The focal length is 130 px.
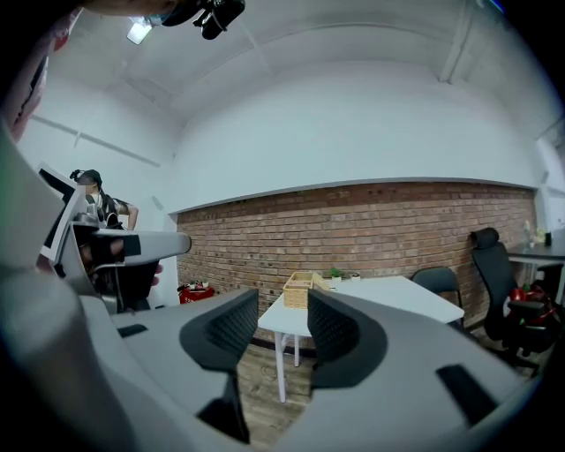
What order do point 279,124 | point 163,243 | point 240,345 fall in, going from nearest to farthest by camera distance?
1. point 240,345
2. point 163,243
3. point 279,124

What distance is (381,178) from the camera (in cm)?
71.8

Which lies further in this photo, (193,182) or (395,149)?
(193,182)

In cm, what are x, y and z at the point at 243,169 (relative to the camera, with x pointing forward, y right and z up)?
(106.3, -34.0, 46.9)

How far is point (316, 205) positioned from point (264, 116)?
983 millimetres

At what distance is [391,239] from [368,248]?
0.178m

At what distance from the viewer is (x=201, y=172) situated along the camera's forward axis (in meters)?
1.260

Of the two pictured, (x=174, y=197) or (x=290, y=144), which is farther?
(x=174, y=197)

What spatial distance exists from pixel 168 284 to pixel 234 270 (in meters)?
1.174

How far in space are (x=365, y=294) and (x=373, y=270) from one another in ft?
0.928

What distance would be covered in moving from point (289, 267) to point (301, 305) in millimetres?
458

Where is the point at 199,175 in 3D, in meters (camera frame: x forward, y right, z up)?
(1.268, -0.907, 0.542)

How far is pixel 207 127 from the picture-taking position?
53.76 inches

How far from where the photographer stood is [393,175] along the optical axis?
684mm

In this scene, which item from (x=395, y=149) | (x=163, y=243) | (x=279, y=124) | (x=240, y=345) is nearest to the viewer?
(x=240, y=345)

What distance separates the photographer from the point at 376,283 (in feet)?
2.266

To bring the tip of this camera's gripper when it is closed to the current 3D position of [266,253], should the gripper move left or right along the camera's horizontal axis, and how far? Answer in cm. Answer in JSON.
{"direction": "left", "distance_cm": 13.2}

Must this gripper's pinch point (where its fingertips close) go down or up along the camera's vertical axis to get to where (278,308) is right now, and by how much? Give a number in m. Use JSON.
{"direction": "down", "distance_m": 0.342}

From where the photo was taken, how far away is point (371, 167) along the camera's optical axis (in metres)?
0.737

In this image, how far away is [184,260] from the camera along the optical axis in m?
1.444

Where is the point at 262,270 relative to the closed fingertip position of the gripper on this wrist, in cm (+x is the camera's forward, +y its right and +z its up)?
(96.0, -16.3, -32.7)

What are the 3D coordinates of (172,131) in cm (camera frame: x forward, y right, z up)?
(149.6, -176.3, 148.5)

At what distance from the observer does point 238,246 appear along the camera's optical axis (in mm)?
1171

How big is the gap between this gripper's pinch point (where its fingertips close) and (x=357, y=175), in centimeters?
89.7

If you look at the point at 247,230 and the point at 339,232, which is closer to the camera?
the point at 339,232

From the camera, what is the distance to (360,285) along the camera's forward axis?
2.315ft

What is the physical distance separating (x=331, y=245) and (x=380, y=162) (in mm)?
663
